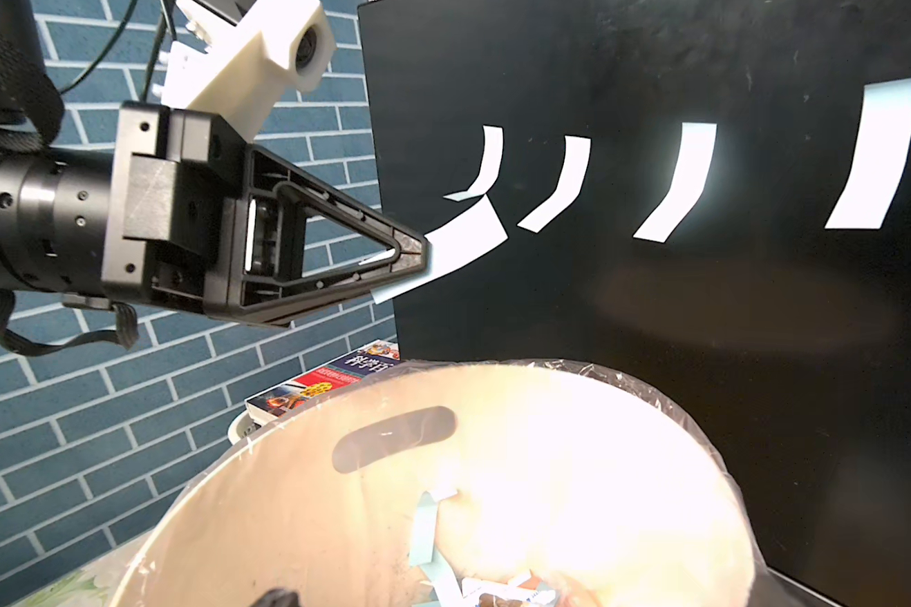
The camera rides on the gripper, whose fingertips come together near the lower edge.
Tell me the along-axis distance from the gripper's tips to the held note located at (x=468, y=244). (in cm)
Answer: ~14.6 cm
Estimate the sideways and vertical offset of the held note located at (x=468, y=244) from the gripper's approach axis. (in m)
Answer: left by 0.021 m, then up by 0.026 m
